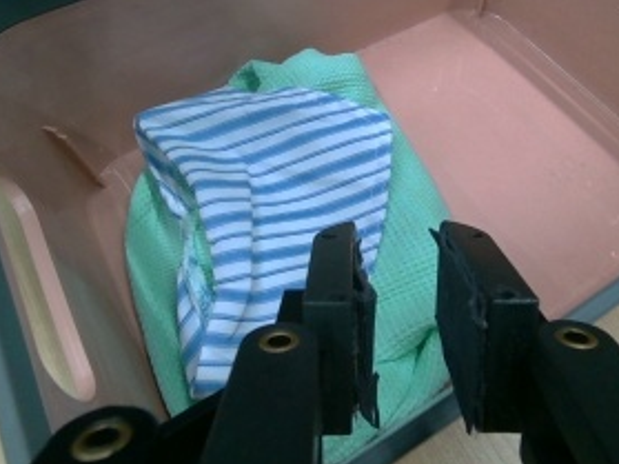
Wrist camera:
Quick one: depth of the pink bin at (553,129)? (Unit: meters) ~0.228m.
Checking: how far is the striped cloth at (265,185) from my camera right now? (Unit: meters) ~0.200m.
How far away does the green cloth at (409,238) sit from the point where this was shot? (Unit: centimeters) ~17.7cm.
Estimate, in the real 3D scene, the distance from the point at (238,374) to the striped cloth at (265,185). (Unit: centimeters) ~14.1cm.
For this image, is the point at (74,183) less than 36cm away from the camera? Yes.
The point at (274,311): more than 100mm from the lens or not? Yes.
